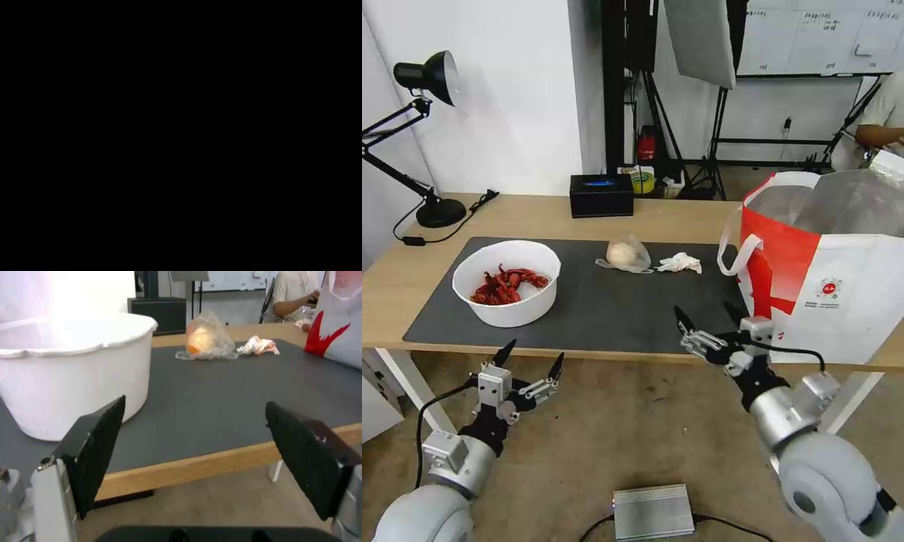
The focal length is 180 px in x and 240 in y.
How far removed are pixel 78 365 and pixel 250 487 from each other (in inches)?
48.36

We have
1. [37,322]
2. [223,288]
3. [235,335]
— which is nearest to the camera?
[37,322]

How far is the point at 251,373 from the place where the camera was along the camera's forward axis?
1.292 feet

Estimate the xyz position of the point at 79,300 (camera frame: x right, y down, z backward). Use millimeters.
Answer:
(-398, -317, -717)

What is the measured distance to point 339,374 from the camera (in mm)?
393

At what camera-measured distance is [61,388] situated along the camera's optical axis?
0.188m

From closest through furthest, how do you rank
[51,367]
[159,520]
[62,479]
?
[62,479]
[51,367]
[159,520]

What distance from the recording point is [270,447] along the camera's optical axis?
0.229 meters

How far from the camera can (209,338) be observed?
0.442m

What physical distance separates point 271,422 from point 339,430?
20.9 cm

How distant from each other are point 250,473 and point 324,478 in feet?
4.305

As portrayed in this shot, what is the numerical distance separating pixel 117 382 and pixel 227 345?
0.315m

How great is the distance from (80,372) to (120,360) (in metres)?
0.042

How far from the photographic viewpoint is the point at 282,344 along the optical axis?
0.579 meters

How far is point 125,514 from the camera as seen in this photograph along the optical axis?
3.507 feet

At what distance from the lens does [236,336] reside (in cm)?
68.3

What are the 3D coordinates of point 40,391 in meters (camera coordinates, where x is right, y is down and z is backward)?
(-0.143, -0.013, -0.186)

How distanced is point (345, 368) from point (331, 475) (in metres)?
0.471

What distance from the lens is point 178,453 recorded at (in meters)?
0.217

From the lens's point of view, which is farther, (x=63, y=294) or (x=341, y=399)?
(x=63, y=294)

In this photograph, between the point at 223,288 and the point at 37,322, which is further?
the point at 223,288

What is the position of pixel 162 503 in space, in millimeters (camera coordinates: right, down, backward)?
(-108, 435, -1118)
